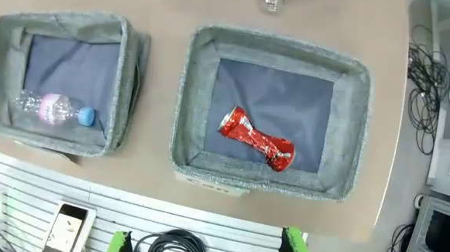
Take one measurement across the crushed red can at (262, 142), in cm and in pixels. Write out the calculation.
Physical size ≈ 12.4 cm
Edge pixels: (224, 116), (291, 162)
Size in pixels = √((291 − 224)² + (162 − 116)²) = 81 px
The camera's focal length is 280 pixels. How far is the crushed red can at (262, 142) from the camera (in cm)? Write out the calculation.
Distance = focal length × physical size / size in pixels = 280 × 12.4 / 81 = 42.9 cm
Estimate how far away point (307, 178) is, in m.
0.448
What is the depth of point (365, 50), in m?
0.431
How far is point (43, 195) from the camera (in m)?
0.649
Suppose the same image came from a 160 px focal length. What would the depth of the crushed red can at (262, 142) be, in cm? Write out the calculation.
Distance = focal length × physical size / size in pixels = 160 × 12.4 / 81 = 24.5 cm
